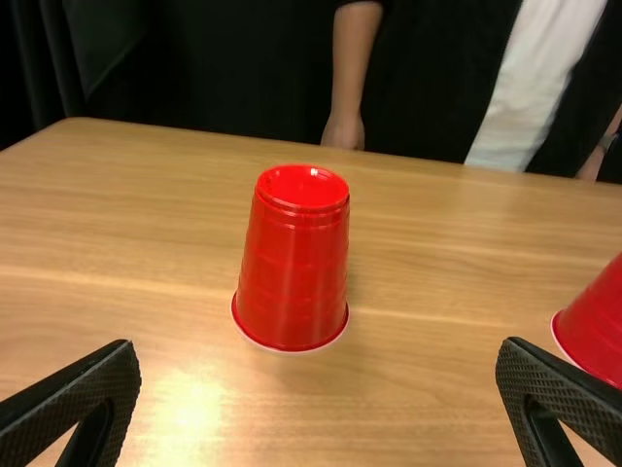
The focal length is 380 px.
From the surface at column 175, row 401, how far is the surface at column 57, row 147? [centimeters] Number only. 43.1
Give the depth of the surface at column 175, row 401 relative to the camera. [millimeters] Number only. 234
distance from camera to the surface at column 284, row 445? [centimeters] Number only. 22.0
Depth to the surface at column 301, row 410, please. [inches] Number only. 9.4
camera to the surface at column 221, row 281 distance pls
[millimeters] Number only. 328
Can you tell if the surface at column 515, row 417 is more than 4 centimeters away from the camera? Yes.
